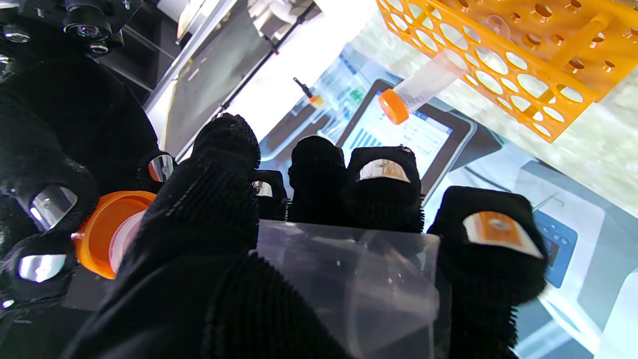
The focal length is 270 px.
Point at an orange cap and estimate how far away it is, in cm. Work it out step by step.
Pixel: (393, 106)
Endpoints: (384, 92), (402, 122)
Size in pixels = sqrt((402 - 384)^2 + (122 - 92)^2) = 35 px
Physical size ≈ 3.3 cm
Distance = focal length * physical size / size in pixels = 270 * 3.3 / 35 = 25.5 cm
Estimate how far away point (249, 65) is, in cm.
149.5
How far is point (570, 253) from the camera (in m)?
0.466
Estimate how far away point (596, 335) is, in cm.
40.4
